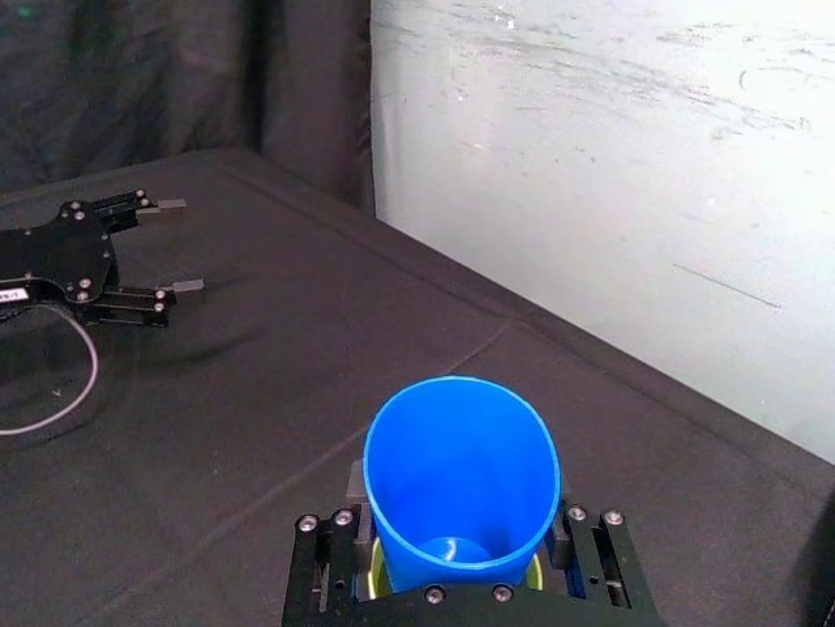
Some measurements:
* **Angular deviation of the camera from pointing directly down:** 53 deg
